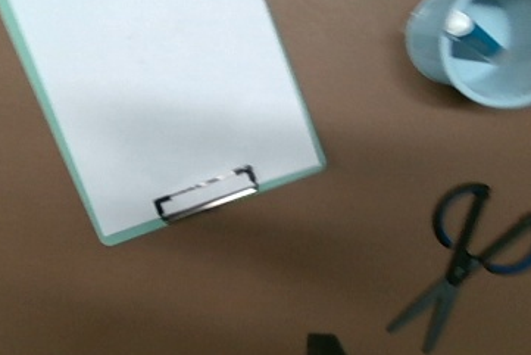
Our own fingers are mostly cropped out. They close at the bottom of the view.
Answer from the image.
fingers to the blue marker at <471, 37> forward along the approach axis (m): 0.24
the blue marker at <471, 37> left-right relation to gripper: right
